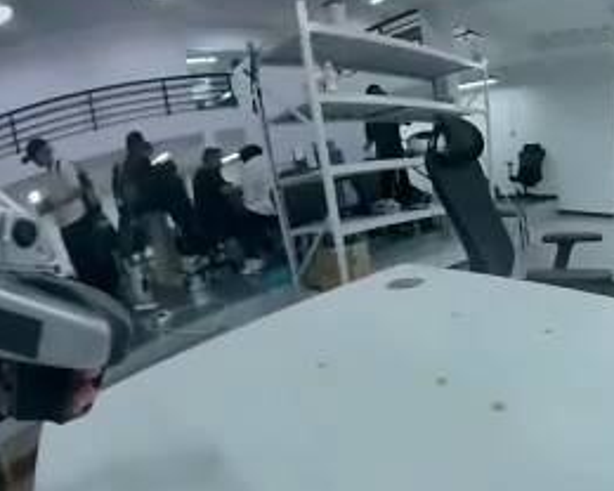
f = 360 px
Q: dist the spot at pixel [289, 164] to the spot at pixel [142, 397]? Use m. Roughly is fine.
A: Straight line: 2.35 meters.
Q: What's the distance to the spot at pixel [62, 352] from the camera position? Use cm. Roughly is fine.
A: About 15 centimeters from the camera.
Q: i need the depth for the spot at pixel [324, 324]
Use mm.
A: That's 435 millimeters.
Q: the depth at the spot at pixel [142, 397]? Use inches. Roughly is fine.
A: About 14 inches.
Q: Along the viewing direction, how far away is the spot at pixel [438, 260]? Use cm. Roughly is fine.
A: It's roughly 297 centimeters from the lens.
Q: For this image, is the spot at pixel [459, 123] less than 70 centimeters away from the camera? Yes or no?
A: no
